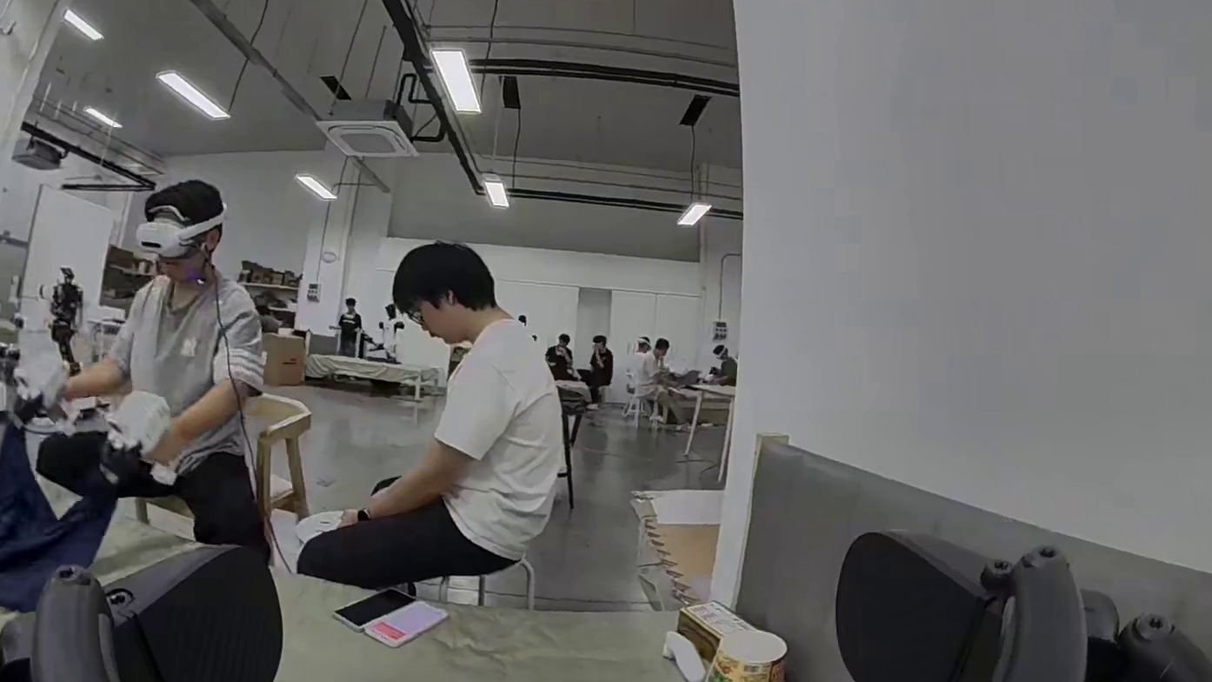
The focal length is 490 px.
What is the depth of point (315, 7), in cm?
557.4
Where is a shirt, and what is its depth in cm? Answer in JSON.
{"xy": [501, 417], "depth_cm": 102.2}
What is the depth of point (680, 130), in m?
8.636
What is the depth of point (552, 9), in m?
5.701
